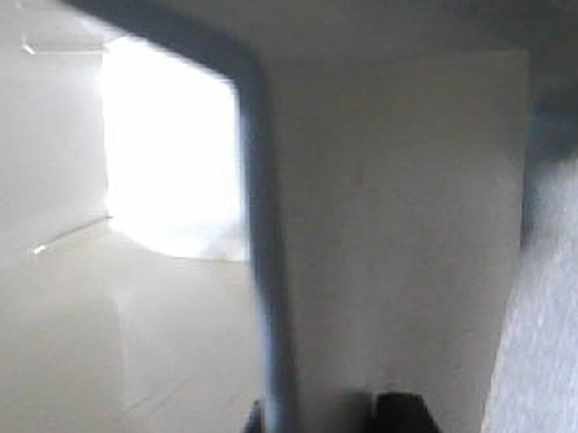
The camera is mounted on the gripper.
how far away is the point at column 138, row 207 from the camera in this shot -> Close to 60.9 cm.
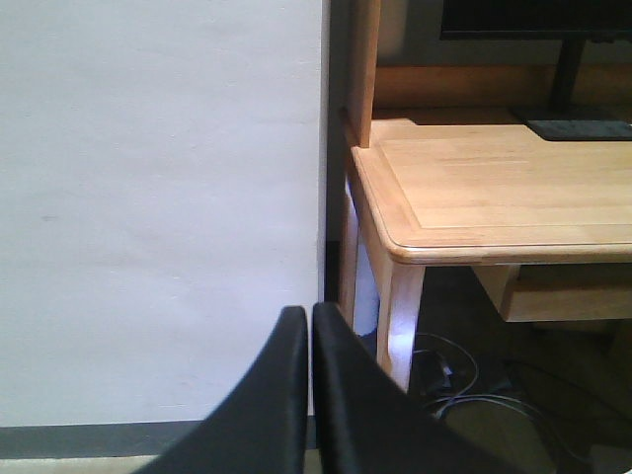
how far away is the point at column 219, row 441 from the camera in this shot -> Close to 6.5 cm.
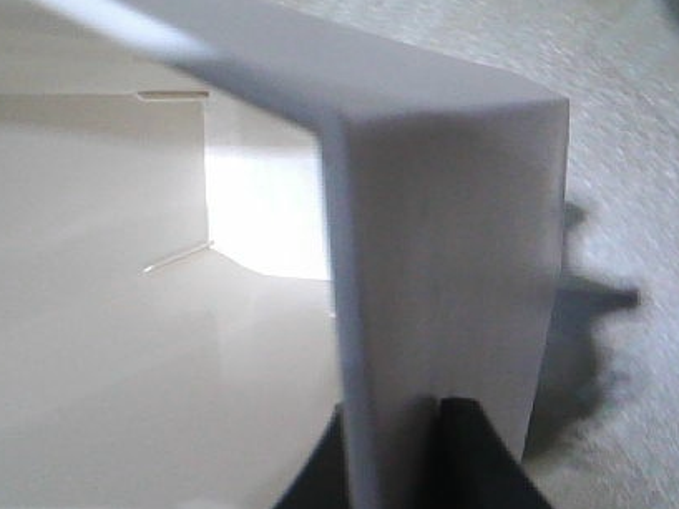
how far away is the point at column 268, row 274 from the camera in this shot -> Close to 58.6 cm.
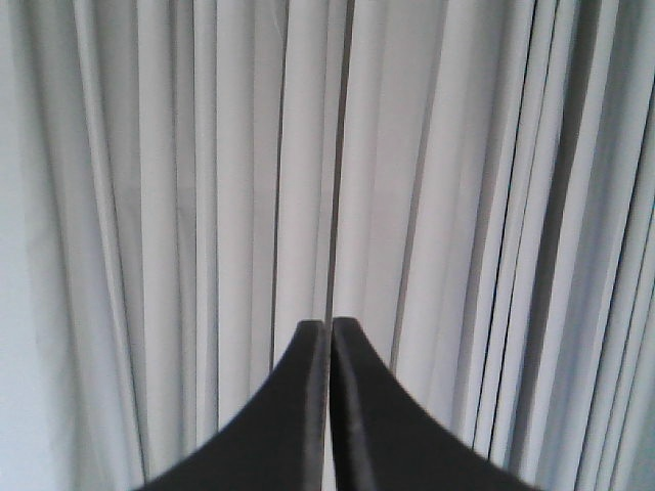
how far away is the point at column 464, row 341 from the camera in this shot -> Close to 101.4 cm.
